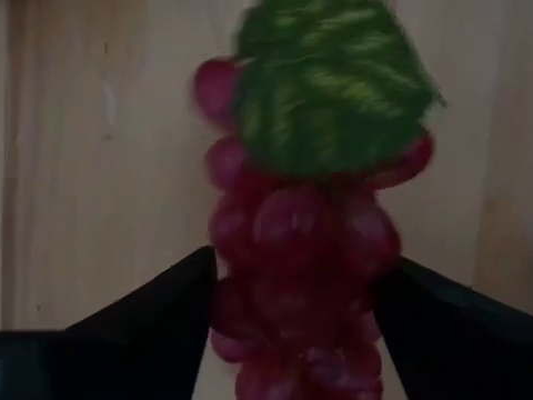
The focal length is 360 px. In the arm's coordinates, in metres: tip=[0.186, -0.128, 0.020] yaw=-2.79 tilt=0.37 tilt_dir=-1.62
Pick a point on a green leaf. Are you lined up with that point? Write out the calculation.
Green leaf: at (333, 82)
Where the gripper would land: (296, 266)
Error right in the picture ≈ 0.000 m
Error up in the picture ≈ 0.045 m
Picture right, in the arm's axes = (cos(yaw), sin(yaw)) = (cos(-2.79), sin(-2.79)) = (-0.939, -0.344)
Picture up, in the arm's axes = (-sin(yaw), cos(yaw)) = (0.344, -0.939)
Move = error right × picture right + error up × picture up = 0.000 × (-0.939, -0.344) + 0.045 × (0.344, -0.939) = (0.015, -0.042) m
Target = tip + move = (0.186, -0.128) + (0.015, -0.042) = (0.201, -0.170) m
Distance to move = √(0.015² + (-0.042)²) = 0.045 m
Lined up (within 0.02 m)? 0.045 ≥ 0.02, so no
